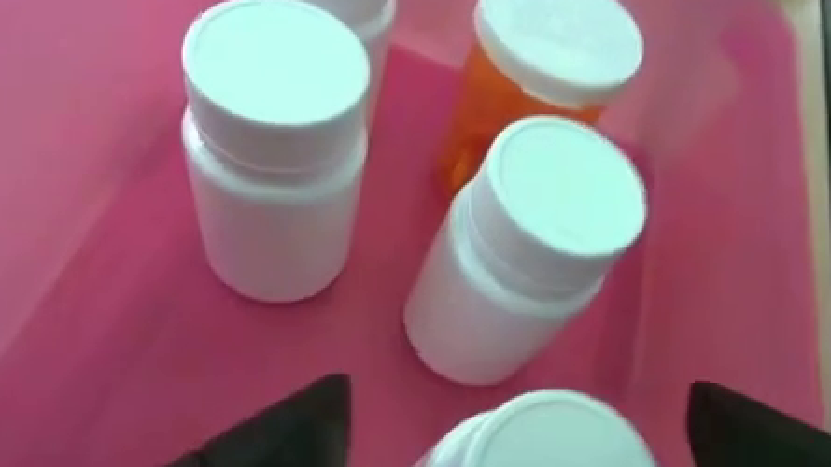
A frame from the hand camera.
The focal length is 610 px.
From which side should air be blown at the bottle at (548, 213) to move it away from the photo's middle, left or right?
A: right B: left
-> B: left
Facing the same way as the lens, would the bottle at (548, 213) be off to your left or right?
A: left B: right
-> B: right
